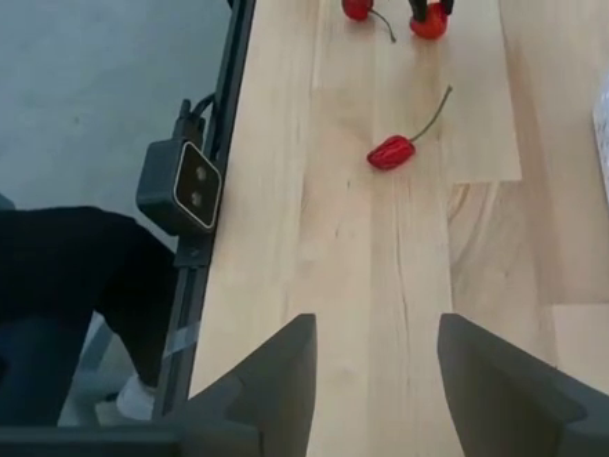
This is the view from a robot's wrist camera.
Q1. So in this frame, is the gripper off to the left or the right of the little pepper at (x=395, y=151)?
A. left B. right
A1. A.

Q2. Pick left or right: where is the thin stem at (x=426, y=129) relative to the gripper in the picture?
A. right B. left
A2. A.

